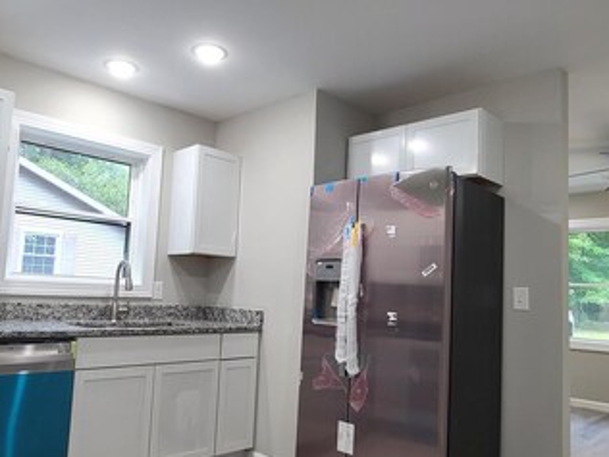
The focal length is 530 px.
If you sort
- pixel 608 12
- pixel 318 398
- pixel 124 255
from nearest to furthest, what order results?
1. pixel 608 12
2. pixel 318 398
3. pixel 124 255

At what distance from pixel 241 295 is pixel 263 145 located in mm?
1074

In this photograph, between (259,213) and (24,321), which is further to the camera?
(259,213)

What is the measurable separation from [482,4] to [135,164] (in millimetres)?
2430

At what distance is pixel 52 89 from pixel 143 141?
663mm

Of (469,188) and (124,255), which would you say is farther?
(124,255)

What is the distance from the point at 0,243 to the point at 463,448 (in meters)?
2.74

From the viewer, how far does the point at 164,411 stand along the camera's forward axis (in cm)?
296

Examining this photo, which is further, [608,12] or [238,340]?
[238,340]

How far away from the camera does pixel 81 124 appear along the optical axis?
334cm

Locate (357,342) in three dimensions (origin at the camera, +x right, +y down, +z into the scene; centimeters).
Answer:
(27, 61, 281)

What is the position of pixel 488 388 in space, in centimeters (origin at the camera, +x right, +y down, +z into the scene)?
(98, 87, 286)

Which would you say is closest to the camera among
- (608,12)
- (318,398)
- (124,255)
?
(608,12)

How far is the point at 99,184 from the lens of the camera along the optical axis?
3546 mm

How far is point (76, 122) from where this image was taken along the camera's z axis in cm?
332

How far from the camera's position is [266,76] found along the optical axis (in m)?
3.25

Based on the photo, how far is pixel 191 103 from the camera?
373cm

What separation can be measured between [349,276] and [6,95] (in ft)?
6.82

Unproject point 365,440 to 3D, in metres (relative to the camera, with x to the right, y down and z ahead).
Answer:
(0.31, 1.11, 2.73)

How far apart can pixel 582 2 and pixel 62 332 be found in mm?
2855

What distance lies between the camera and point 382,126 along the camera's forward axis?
3865 mm

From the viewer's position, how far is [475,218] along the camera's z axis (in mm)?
2804

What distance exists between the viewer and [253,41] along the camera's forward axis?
2810mm
